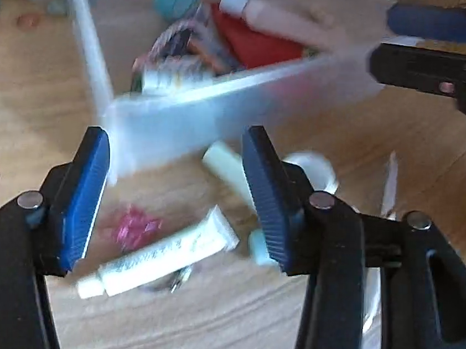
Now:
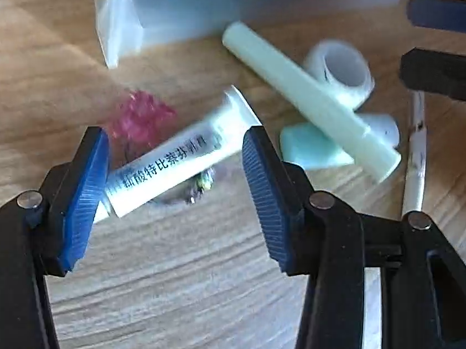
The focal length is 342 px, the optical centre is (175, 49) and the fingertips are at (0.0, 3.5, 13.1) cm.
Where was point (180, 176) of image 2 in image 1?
[166, 268]
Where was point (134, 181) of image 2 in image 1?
[126, 268]
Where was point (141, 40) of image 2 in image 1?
[135, 163]
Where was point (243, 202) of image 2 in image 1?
[217, 288]
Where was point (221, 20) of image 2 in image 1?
[202, 142]
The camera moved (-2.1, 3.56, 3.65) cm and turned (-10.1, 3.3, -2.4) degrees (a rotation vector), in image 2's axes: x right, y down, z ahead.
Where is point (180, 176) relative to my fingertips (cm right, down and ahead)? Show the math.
Match in image 1: (166, 268)
Lens distortion: too large to triangulate
Depth ≈ 12.2 cm
Right of the camera ≈ 0.2 cm
Down from the camera ≈ 4.8 cm
Offset = (right, down, depth) - fingertips = (0.2, 4.8, 12.2) - (0.0, 3.5, 13.1) = (0.2, 1.3, -0.9) cm
Between the fingers? maybe
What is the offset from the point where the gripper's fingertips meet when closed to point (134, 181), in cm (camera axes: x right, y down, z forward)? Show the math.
Match in image 1: (126, 268)
Lens distortion: too large to triangulate
Depth ≈ 11.5 cm
Right of the camera ≈ -1.5 cm
Down from the camera ≈ 4.7 cm
Offset = (right, down, depth) - fingertips = (-1.5, 4.7, 11.5) - (0.0, 3.5, 13.1) = (-1.5, 1.2, -1.6) cm
Between the fingers? yes
